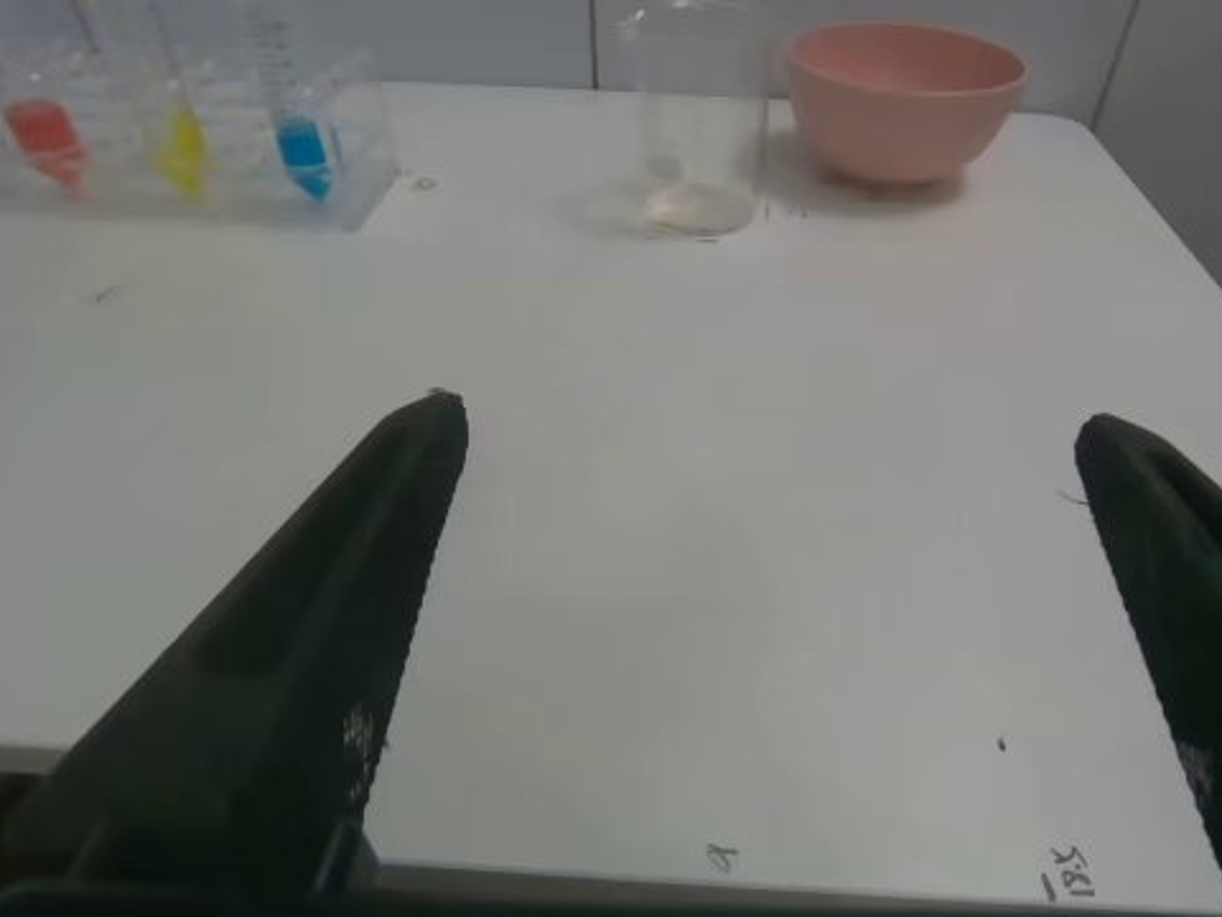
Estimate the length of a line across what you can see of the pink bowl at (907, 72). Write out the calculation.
Physical span: about 12.8 cm
Opposite edges: (793, 103), (1014, 103)
Apparent span = 1014 - 793 = 221 px
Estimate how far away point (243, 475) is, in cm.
31.8
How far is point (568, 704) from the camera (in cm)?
24.8
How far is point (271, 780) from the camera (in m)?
0.07
